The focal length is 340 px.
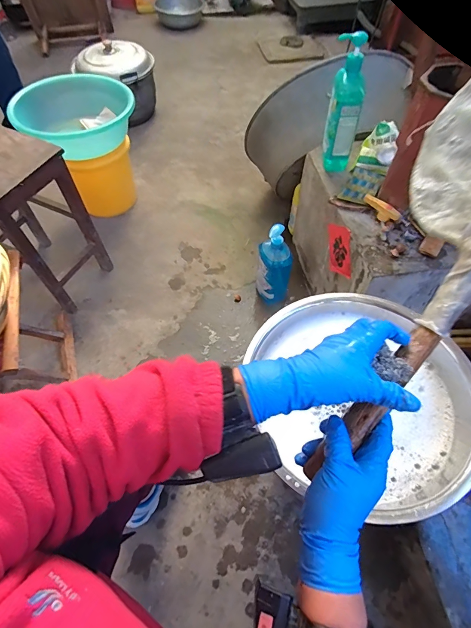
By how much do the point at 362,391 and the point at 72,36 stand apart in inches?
103.70

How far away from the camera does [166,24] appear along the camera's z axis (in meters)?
2.132

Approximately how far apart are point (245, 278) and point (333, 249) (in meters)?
0.371

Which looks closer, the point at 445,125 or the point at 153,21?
the point at 445,125

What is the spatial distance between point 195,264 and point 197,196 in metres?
0.353

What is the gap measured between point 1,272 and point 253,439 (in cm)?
54.1

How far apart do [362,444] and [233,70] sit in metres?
2.210

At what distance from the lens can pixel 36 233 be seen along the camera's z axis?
1.164 meters

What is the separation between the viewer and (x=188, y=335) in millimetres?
1067

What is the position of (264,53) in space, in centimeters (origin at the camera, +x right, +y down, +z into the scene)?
(17.0, -152.6, 198.3)

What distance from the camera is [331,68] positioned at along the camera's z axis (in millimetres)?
871

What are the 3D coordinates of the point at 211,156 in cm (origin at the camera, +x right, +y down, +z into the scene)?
(-11.0, -71.3, 153.4)

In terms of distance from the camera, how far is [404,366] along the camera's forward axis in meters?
0.355

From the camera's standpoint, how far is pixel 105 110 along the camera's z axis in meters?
1.208

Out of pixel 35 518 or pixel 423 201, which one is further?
pixel 423 201

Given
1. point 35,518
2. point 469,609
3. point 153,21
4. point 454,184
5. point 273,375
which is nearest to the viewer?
point 35,518

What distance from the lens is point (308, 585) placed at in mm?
307

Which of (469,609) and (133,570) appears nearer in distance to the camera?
(469,609)

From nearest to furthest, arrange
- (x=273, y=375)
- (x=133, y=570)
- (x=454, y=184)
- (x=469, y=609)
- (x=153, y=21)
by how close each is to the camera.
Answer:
(x=273, y=375)
(x=454, y=184)
(x=469, y=609)
(x=133, y=570)
(x=153, y=21)

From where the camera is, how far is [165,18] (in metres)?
2.136

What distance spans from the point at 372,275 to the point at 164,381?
562mm

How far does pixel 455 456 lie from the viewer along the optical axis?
1.792 feet

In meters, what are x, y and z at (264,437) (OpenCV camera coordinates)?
(0.026, 0.112, 0.306)
